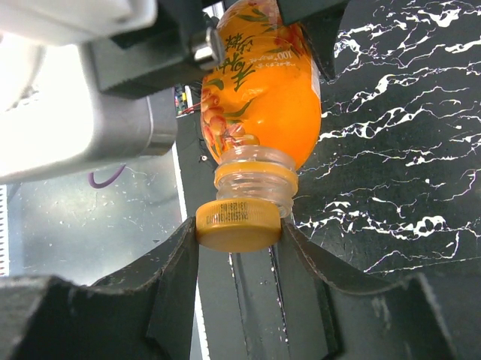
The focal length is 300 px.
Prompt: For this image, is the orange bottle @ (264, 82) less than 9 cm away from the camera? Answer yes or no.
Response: no

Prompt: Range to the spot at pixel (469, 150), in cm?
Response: ~41.0 cm

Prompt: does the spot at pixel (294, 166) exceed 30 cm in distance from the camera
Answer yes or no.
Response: no

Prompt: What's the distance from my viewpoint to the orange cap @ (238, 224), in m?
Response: ~0.117 m

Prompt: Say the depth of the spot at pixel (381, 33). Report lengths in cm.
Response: ~46.0 cm

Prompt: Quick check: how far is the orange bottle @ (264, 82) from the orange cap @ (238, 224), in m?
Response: ~0.066 m

